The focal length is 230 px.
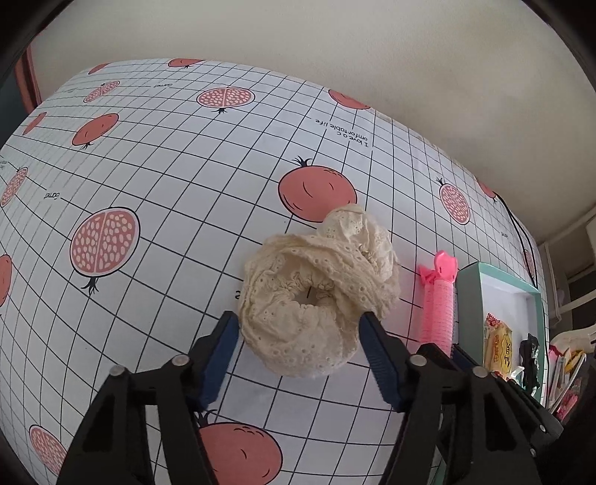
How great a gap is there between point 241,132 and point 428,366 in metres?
0.237

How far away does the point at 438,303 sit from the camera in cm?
15.0

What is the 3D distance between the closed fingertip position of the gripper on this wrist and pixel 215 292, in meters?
0.054

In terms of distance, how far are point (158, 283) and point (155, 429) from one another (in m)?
0.100

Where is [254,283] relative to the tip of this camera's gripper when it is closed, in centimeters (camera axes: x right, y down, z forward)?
(-2.5, -1.9, 0.2)

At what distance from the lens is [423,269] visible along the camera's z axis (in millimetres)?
185

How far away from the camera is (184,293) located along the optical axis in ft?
0.440

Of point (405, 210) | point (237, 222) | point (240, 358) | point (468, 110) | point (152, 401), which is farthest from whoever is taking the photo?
point (468, 110)

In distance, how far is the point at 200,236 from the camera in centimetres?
15.2

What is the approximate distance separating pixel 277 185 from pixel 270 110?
0.122m

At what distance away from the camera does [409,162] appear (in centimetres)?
25.1

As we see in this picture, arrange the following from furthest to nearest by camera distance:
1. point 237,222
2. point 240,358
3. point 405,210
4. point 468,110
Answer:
point 468,110 > point 405,210 > point 237,222 > point 240,358

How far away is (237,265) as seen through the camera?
150mm

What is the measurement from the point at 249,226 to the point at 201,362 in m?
0.110

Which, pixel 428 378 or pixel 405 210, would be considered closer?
pixel 428 378

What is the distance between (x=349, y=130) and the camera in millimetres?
246

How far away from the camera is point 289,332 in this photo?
10.5 cm

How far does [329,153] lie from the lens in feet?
0.712

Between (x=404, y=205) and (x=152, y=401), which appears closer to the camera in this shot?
(x=152, y=401)

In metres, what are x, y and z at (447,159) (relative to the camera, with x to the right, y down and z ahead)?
(0.246, -0.160, 0.291)

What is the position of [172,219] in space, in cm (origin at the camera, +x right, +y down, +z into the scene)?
(-9.3, -2.8, 15.1)

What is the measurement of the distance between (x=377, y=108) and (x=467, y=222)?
0.257 meters

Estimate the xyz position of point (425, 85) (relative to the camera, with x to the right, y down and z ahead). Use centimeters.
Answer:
(21.8, -29.1, 26.2)

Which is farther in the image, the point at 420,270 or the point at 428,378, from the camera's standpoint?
the point at 420,270

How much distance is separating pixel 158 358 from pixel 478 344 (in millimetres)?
247

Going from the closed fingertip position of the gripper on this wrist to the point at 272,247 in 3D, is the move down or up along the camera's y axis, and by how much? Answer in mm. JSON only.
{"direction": "up", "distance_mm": 41}

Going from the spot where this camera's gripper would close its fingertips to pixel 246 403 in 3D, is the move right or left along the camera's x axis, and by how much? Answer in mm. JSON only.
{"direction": "left", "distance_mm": 31}
